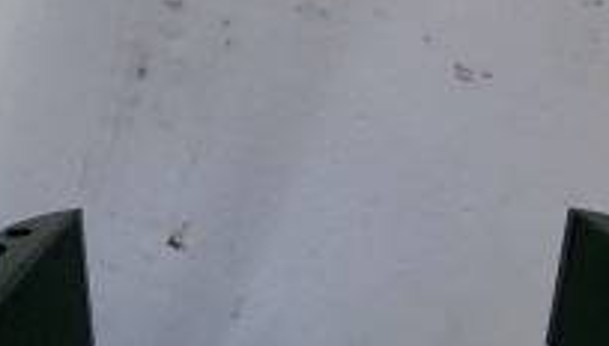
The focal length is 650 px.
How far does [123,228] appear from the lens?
0.28 metres

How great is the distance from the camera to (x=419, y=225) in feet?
0.94

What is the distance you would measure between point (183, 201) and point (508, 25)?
0.16 m

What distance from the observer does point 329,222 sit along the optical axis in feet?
0.94

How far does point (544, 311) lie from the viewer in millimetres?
290

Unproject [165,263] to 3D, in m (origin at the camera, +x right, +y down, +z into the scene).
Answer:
(-0.063, 0.041, 0.286)

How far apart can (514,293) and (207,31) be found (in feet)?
0.58

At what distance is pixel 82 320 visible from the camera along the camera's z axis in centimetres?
10.2

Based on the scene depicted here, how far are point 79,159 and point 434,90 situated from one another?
0.16 meters

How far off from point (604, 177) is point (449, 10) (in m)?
0.10

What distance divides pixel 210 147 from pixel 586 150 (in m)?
0.16

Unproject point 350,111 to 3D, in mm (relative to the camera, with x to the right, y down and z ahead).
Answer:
(19, -26, 283)

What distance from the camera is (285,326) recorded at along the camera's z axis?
28.8 centimetres

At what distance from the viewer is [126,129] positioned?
0.925 feet

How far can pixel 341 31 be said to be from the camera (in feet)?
0.92

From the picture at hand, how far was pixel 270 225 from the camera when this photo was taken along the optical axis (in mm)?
285

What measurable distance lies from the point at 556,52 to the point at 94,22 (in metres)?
0.20

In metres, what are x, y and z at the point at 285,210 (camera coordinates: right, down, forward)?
(-0.009, 0.017, 0.285)
